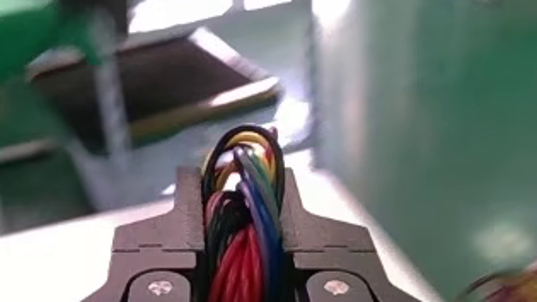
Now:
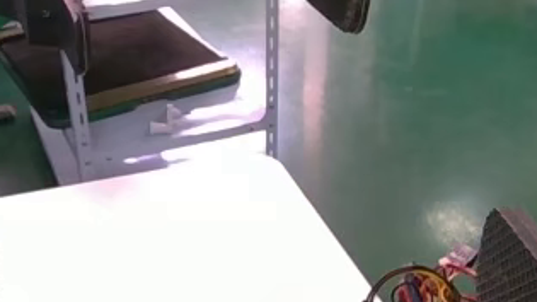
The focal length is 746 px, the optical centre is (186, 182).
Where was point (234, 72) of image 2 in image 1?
[273, 93]
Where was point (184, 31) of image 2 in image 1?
[219, 56]
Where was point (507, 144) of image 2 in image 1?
out of view
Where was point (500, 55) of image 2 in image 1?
out of view
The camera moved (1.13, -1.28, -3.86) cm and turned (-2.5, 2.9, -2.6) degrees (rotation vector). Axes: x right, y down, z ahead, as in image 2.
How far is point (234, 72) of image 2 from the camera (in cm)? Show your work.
Match in image 1: (273, 93)
Lens distortion: small
Corrected for the turn = (273, 93) rotated by (2.5, -2.9, 2.6) degrees = (240, 64)
Shift in y = 64 - 72 = -8 px, too small to triangulate
Estimated depth ≈ 181.1 cm
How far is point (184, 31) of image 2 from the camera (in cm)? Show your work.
Match in image 1: (219, 56)
Lens distortion: small
Corrected for the turn = (219, 56) rotated by (2.5, -2.9, 2.6) degrees = (188, 23)
Shift in y = 23 - 31 = -8 px, too small to triangulate
Estimated depth ≈ 200.6 cm
